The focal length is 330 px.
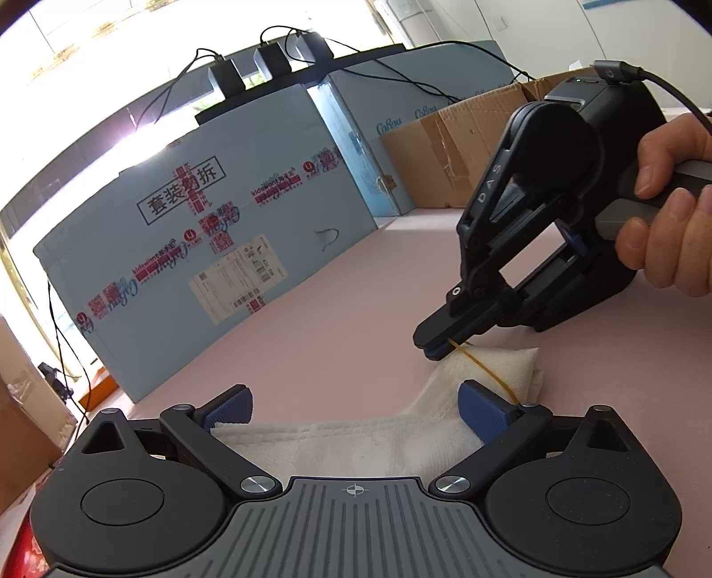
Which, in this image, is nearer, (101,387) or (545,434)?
(545,434)

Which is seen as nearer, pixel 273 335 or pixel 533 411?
pixel 533 411

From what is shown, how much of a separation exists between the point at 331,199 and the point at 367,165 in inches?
4.14

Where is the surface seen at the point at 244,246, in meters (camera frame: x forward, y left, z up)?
(0.447, 0.160, 0.088)

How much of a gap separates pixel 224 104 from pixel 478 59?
54.1 cm

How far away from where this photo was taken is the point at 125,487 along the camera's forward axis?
4.8 cm

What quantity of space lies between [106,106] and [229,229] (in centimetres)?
334.7

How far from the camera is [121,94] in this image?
83.76 inches

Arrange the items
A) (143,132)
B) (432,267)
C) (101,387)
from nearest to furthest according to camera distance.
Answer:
(432,267)
(101,387)
(143,132)

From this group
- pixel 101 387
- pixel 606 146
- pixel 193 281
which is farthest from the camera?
pixel 101 387

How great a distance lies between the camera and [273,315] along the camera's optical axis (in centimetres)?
42.0

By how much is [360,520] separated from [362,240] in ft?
1.647

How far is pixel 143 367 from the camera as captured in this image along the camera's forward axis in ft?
1.307

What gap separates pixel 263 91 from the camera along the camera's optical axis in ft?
1.402

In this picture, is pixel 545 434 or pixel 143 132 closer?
pixel 545 434

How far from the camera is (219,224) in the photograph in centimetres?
42.5

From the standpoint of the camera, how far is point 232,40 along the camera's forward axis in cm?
243.4

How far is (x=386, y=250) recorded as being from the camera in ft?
1.427

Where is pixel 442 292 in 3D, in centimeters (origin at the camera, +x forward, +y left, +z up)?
(27.7, -7.3, 1.3)

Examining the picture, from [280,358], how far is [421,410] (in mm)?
182

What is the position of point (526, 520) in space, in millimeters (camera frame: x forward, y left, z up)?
(44, -29, -37)

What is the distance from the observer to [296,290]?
46.6cm

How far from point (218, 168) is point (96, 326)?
283 mm
